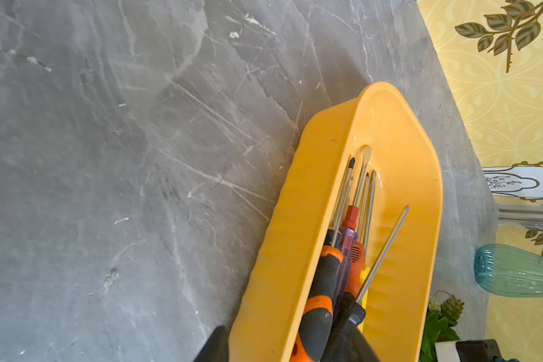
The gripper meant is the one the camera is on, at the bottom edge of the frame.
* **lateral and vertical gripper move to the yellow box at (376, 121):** 8.7 cm right / 1.2 cm up.
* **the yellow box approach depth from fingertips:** 20.0 cm.
